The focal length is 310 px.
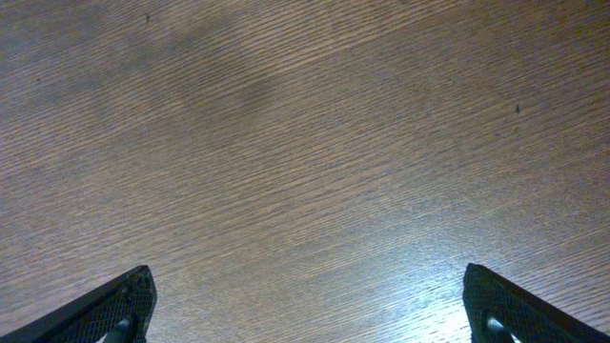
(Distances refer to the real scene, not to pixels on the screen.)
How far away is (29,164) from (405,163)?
10.37 inches

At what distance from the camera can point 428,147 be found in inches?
8.31

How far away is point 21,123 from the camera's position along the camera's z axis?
21.5 centimetres

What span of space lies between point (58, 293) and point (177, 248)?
0.302 feet

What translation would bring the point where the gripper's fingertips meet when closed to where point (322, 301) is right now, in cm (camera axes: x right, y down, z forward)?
(1.4, 5.6, 11.9)

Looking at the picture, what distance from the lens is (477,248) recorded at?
0.212 m

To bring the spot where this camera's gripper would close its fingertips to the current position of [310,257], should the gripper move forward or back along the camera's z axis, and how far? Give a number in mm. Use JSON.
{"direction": "forward", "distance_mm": 119}

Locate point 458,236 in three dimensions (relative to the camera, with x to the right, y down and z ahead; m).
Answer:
(0.108, 0.046, 0.212)

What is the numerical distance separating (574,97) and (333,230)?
0.616 feet

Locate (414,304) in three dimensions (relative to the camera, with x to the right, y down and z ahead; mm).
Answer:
(78, 93, 213)

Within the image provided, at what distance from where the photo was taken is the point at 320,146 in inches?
8.35

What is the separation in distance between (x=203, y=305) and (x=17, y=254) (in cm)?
13.7

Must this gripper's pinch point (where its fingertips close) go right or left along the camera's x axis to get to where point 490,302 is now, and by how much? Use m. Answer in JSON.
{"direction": "right", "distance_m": 0.048}

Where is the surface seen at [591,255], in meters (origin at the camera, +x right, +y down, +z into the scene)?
(0.199, 0.059, 0.211)

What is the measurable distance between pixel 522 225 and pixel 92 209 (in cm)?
29.9

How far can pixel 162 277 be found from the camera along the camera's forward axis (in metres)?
0.216

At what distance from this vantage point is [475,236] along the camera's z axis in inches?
8.33

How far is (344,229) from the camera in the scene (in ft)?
0.699

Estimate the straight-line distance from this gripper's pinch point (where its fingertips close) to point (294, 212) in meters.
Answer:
0.119

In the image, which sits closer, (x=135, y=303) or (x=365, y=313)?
(x=135, y=303)

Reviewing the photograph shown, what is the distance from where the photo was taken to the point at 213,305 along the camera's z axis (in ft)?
0.707

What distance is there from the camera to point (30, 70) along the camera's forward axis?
8.45 inches

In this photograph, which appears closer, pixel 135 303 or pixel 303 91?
pixel 135 303

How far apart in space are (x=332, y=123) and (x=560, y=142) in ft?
0.516
